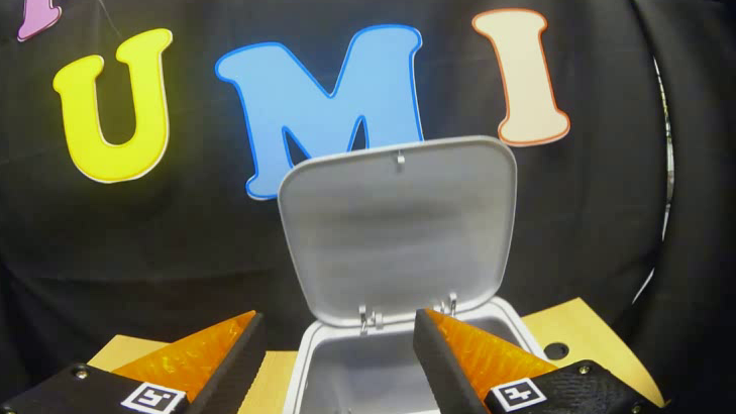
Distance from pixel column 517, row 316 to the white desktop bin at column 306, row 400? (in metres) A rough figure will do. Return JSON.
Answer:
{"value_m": 0.21}
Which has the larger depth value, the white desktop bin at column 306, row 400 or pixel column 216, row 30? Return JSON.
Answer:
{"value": "pixel column 216, row 30"}
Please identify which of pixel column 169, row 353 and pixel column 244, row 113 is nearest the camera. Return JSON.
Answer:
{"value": "pixel column 169, row 353"}
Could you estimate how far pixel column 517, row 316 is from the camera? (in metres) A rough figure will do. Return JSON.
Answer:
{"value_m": 0.28}
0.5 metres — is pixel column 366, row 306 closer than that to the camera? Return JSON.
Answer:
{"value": true}
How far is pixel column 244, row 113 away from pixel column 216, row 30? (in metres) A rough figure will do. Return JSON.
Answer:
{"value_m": 0.18}
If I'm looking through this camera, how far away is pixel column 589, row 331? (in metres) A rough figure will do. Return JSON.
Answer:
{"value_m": 0.51}
